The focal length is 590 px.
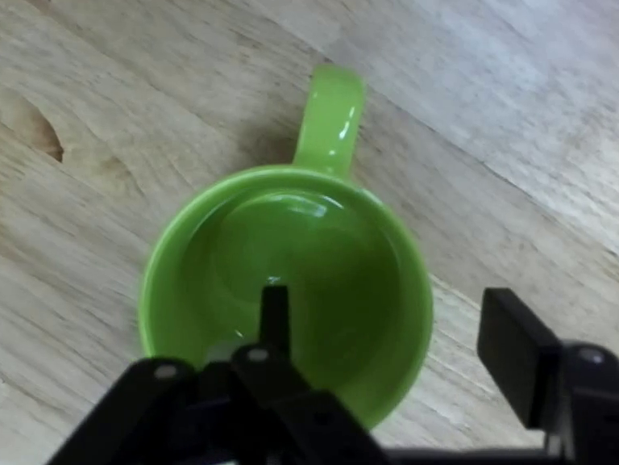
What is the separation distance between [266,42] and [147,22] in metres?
0.05

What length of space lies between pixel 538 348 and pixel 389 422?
15.1cm

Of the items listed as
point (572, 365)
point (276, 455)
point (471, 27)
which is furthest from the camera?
point (471, 27)

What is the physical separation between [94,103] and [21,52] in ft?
0.13

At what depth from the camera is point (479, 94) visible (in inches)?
10.17

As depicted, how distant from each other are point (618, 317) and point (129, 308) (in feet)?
0.72

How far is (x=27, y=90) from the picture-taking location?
258 millimetres

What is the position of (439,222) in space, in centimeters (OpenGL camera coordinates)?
(5.7, 0.4, -26.3)

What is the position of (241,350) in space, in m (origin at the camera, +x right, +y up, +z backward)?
(-0.015, -0.025, -0.125)

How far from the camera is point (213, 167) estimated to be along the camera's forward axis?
0.26m

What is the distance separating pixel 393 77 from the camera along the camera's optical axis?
0.845 feet

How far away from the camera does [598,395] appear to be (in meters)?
0.10

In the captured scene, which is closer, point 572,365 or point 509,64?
point 572,365

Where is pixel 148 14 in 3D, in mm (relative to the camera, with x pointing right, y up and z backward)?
(-70, 94, -255)

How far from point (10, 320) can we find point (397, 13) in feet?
0.73

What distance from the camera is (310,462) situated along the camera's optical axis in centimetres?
8.5

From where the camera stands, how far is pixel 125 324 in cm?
26.8

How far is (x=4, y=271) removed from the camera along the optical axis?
0.27m

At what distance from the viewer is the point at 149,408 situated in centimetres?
10.3

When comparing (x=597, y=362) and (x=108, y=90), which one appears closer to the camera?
(x=597, y=362)

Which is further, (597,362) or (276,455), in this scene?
(597,362)

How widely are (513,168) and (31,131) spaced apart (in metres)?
0.21

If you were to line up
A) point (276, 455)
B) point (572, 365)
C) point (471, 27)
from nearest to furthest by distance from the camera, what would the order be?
point (276, 455), point (572, 365), point (471, 27)
